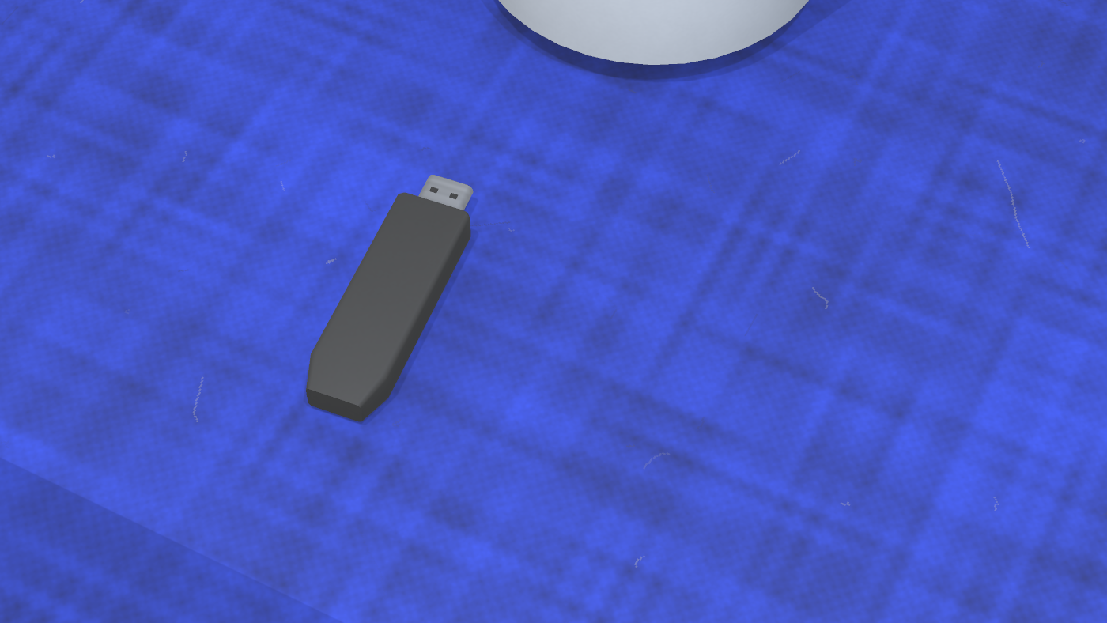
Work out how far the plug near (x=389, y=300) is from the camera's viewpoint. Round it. 31 centimeters
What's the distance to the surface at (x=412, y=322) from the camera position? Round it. 31 centimeters
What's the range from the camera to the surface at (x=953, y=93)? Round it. 35 centimeters
